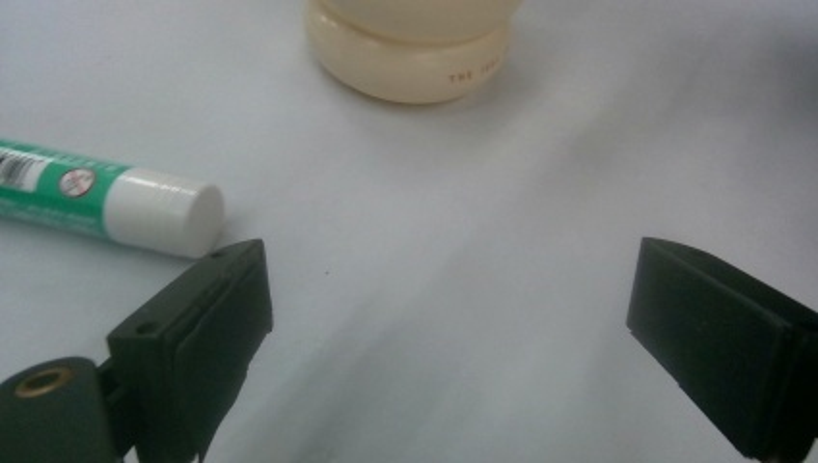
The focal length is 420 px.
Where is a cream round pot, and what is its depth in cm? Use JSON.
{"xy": [411, 47], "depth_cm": 17.1}
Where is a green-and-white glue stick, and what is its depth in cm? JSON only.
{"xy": [103, 199], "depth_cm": 12.6}
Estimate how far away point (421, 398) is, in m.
0.13
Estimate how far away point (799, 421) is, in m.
0.06
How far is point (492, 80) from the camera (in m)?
0.22
